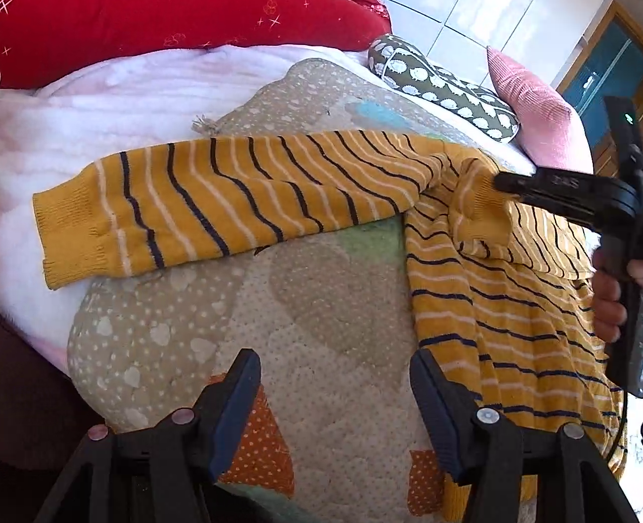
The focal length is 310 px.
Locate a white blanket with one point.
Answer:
[52,136]

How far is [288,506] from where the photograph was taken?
0.134 metres

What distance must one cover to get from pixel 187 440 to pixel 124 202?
0.179 metres

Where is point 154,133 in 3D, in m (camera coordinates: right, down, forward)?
(-0.169, -0.130, 0.260)

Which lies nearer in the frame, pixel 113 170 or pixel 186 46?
pixel 113 170

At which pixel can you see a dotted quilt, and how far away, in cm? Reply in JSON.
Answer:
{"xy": [217, 317], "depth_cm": 17.3}

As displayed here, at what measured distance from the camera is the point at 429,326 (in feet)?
0.659

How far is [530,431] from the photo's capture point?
6.2cm

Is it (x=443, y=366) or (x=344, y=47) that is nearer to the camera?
(x=443, y=366)

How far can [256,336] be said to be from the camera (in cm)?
17.4

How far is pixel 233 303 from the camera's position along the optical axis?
181 mm

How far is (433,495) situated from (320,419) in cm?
9.8

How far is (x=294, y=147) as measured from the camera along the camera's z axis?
0.301 meters

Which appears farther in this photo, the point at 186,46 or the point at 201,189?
the point at 186,46

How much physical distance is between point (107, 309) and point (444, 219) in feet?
0.993

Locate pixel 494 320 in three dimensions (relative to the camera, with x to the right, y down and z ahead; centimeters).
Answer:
(15.3, 5.1, 24.0)

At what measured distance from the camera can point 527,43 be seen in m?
1.330

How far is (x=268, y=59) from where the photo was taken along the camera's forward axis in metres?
0.468

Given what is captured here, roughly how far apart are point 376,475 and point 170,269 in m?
0.179
